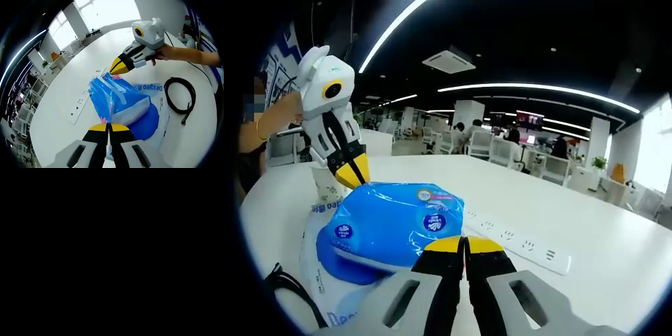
<question>What's the range from the camera to the blue plastic-wrapped tissue pack at (119, 99) in cm?</question>
<answer>11.6 centimetres.</answer>
<question>What depth does the camera see the white table at (52, 119) at in cm?</question>
<answer>27.4 centimetres.</answer>
<question>Is the white power strip at (84, 101) more in the foreground than the surface at (52, 86)? Return a boolean.</question>
<answer>True</answer>
<question>Looking at this photo, would you say the surface at (100, 137) is nearer to the camera than the surface at (104, 119)? Return a boolean.</question>
<answer>True</answer>
<question>hey which is further back, the surface at (86, 47) or the surface at (155, 44)</question>
<answer>The surface at (86, 47).</answer>
